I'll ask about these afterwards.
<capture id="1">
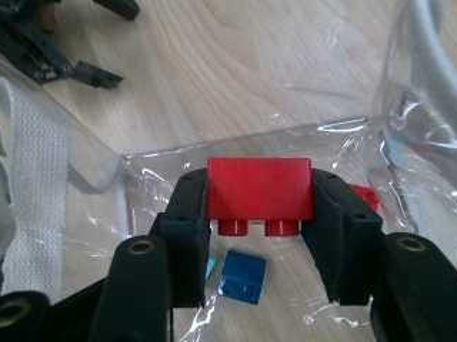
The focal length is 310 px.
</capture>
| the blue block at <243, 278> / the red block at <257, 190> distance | 16.0 cm |
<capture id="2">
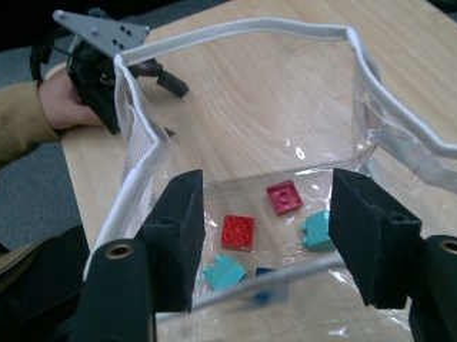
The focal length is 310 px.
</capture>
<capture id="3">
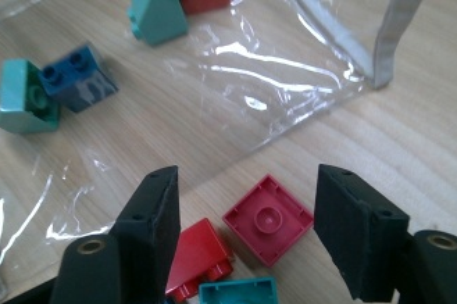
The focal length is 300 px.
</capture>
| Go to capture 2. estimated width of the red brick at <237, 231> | 3.2 cm |
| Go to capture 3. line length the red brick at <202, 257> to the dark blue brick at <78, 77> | 12.1 cm |
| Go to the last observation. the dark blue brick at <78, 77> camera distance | 16.7 cm |
